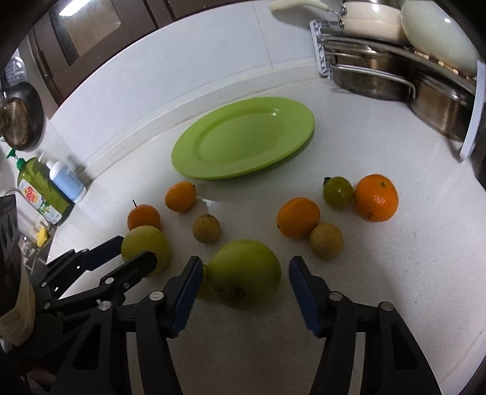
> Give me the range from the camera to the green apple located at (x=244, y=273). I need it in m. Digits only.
0.102
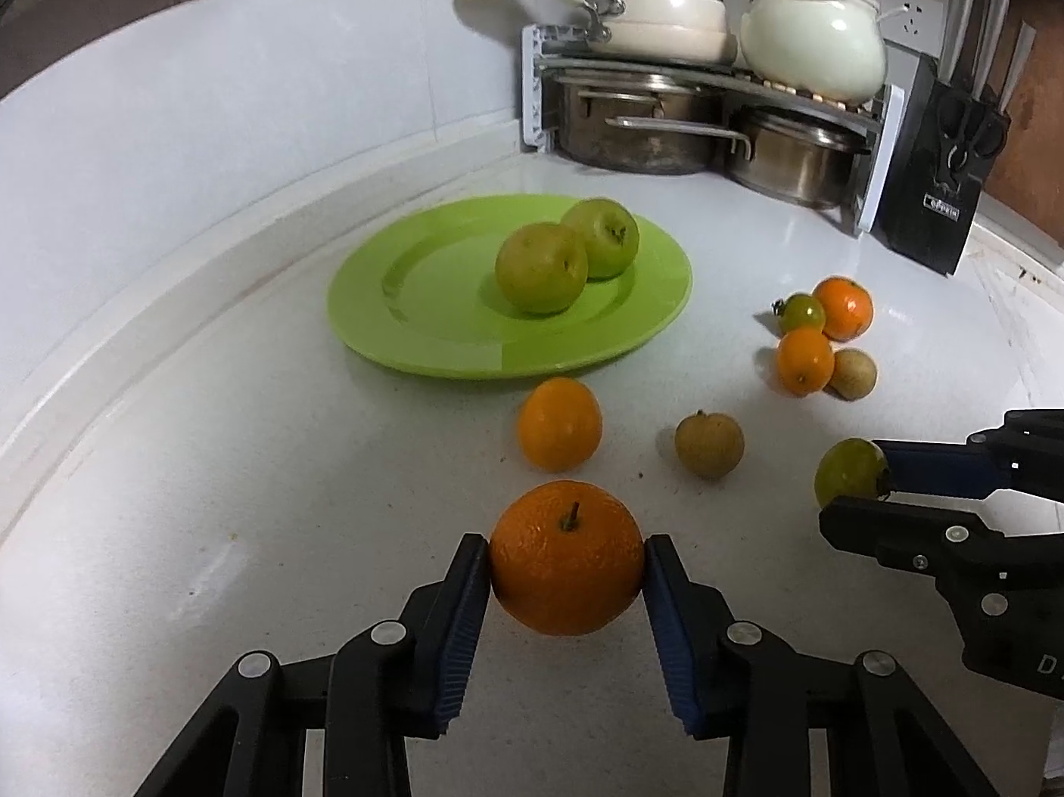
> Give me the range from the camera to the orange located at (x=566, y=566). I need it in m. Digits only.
0.101
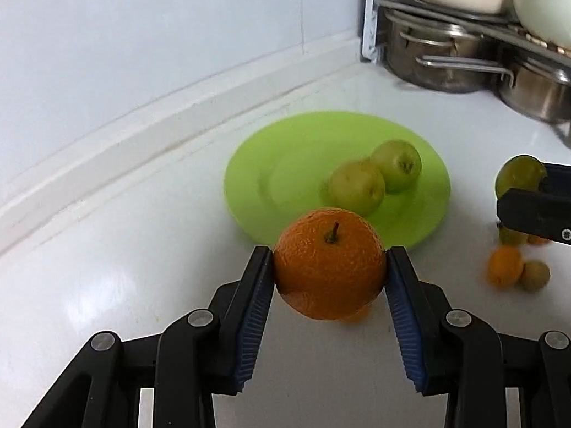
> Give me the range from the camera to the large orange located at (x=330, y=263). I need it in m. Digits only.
0.102
